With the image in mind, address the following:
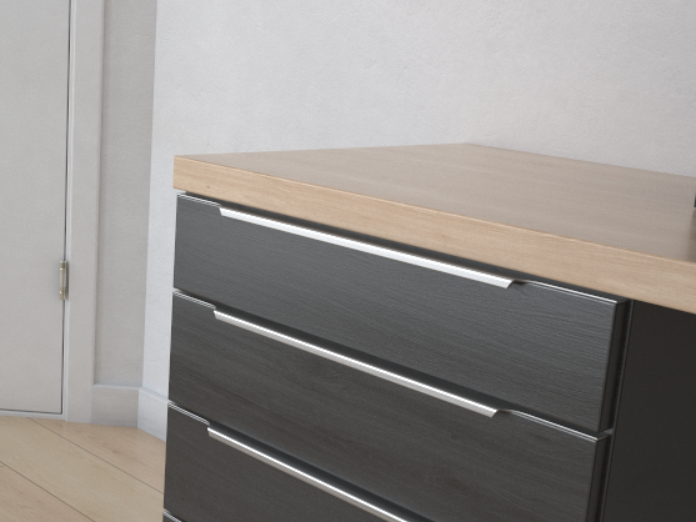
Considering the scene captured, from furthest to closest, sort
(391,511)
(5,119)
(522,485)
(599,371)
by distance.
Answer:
(5,119), (391,511), (522,485), (599,371)

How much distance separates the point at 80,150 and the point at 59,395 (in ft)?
1.86

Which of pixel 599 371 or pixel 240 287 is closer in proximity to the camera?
pixel 599 371

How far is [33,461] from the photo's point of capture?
7.39 feet

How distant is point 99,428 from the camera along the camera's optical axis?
2465 millimetres

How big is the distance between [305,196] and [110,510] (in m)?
1.08

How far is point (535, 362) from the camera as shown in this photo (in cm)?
104

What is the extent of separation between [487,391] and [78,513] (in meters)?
1.20

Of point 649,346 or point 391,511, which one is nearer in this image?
point 649,346

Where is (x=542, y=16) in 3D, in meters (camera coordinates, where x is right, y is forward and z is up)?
(0.29, 1.69, 0.36)

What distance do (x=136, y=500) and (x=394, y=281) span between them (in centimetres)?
116

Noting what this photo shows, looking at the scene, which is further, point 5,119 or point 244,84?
point 5,119

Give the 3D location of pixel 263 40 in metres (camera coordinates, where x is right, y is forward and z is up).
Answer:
(-0.16, 2.11, 0.42)

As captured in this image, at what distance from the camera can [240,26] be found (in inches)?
84.6

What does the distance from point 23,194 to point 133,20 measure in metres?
0.45

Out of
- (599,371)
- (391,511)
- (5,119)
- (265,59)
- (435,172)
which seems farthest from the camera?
(5,119)

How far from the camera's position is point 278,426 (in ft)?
4.25

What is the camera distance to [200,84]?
2.25 meters

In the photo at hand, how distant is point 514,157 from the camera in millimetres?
1637

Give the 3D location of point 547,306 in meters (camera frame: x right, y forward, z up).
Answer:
(0.18, 1.03, -0.04)

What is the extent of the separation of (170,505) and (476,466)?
20.6 inches

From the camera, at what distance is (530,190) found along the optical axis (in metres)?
1.30

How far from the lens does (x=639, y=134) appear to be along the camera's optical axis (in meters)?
1.61
